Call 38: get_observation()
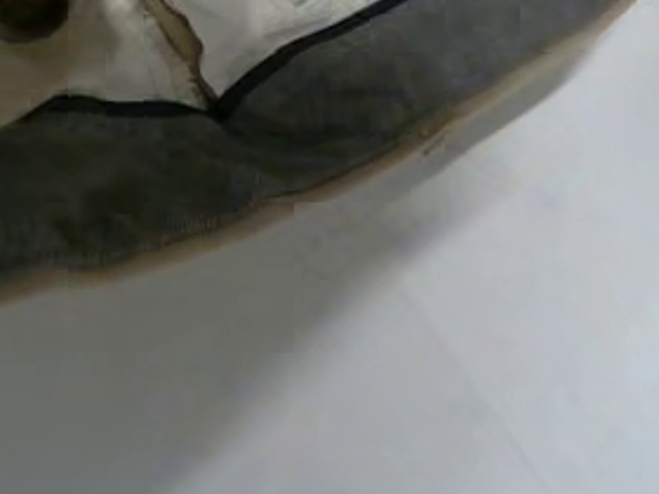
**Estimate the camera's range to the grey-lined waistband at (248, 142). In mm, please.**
~216 mm

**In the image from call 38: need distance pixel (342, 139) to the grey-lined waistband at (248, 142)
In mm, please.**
~29 mm

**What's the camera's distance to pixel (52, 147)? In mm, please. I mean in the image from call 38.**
~182 mm

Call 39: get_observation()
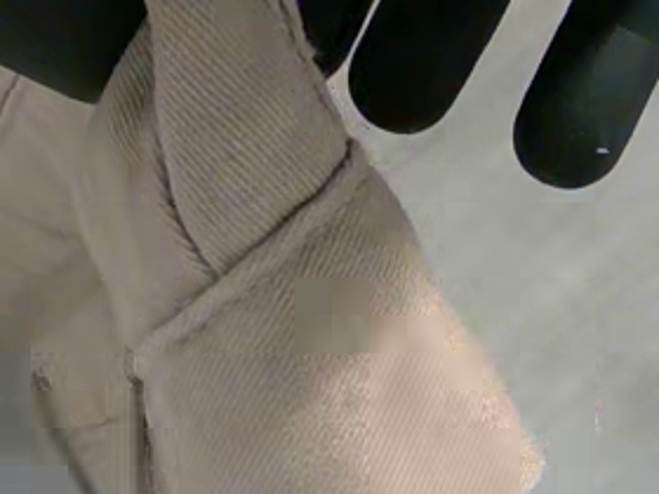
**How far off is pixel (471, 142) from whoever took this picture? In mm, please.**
~571 mm

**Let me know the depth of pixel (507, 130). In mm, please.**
~564 mm

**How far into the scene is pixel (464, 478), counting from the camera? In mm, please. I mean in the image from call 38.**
~210 mm

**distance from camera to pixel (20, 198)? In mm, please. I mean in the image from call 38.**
~178 mm

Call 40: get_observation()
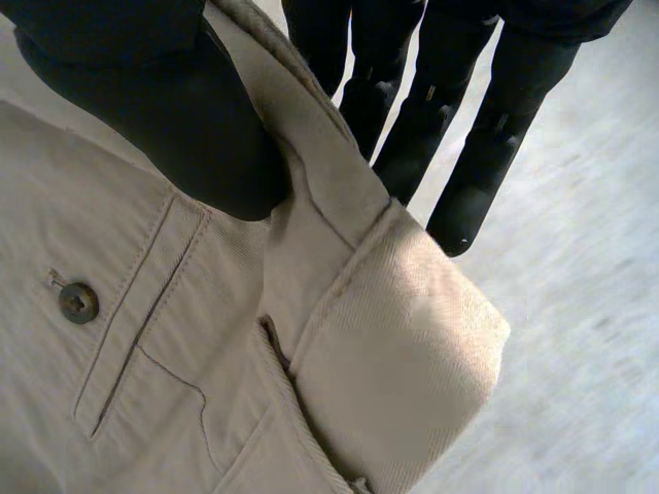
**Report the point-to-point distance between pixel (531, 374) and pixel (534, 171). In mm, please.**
~363 mm

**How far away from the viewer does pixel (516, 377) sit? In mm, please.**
~565 mm

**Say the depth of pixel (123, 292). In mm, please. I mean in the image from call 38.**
~184 mm

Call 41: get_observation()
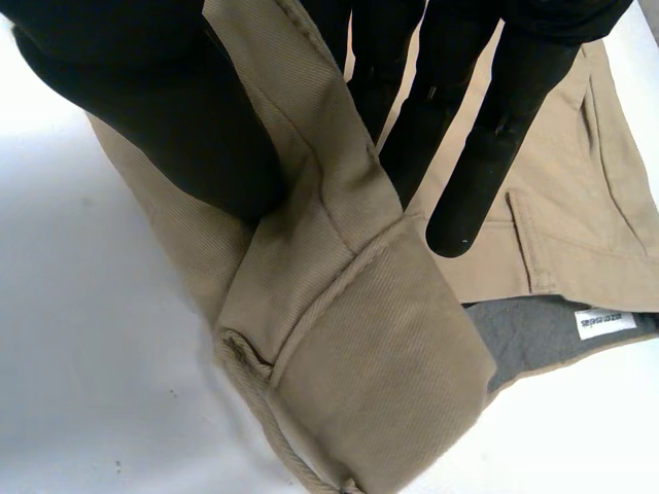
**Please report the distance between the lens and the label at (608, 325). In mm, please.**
~264 mm

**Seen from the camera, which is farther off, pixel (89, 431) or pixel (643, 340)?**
Pixel (643, 340)

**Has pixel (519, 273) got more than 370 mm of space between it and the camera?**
No

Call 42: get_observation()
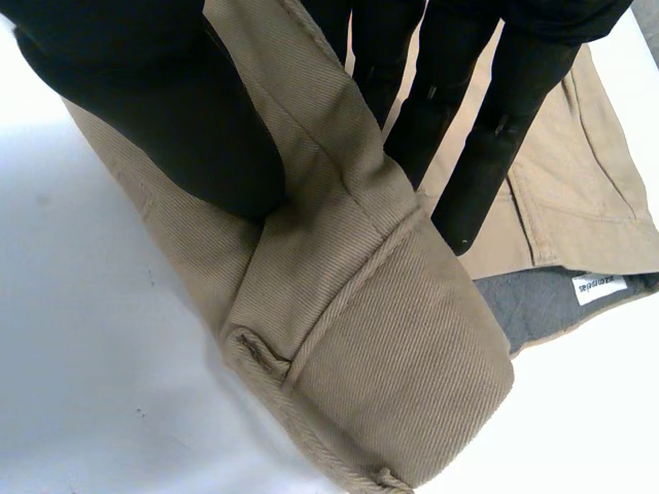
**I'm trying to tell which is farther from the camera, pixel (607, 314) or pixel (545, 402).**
Pixel (607, 314)

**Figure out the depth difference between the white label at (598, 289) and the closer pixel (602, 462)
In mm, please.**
~52 mm

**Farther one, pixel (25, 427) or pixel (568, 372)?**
Pixel (568, 372)

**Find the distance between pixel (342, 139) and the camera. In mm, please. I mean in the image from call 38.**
~234 mm

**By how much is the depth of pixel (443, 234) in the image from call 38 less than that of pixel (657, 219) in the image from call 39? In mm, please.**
302 mm

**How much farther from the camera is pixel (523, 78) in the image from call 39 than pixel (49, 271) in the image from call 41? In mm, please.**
444 mm

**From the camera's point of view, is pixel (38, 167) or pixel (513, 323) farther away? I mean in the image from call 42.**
Pixel (513, 323)

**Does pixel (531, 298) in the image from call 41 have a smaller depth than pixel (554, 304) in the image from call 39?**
Yes

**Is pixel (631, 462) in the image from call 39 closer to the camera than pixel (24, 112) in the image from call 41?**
No

